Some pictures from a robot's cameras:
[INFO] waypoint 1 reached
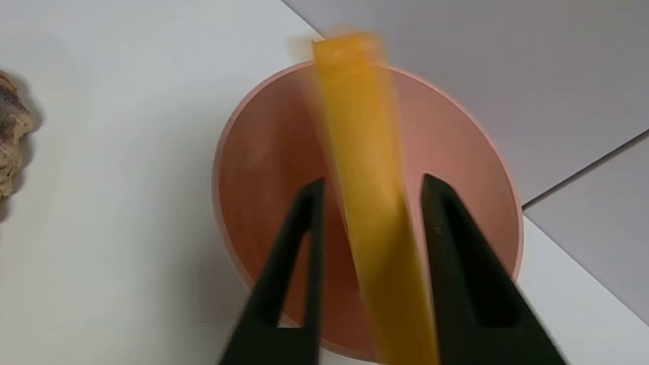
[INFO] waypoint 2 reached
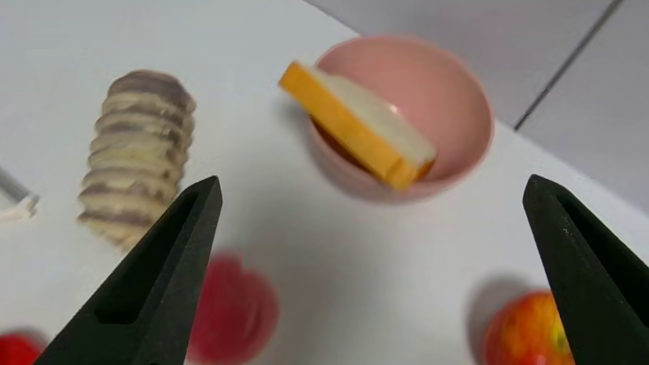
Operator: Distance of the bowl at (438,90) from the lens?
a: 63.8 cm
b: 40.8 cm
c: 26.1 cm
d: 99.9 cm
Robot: b
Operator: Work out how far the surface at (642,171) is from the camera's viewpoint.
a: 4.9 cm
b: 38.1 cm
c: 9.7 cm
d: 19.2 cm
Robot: b
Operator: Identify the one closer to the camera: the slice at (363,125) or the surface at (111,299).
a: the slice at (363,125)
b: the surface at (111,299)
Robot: b
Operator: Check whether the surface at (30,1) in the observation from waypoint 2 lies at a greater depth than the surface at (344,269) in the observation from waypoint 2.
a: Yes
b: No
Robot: a
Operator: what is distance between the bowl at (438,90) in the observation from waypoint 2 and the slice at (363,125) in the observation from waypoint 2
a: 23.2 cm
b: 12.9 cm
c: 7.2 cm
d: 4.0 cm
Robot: b
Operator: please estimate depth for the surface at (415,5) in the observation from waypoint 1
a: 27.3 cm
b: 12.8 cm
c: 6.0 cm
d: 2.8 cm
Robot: a
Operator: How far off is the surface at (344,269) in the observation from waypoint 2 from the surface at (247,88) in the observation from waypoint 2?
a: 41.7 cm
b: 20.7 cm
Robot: b
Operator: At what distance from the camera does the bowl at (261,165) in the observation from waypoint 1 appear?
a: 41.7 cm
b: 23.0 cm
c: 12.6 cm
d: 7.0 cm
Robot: b
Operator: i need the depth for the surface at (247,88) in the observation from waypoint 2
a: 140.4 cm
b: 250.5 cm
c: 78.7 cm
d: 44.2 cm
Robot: d
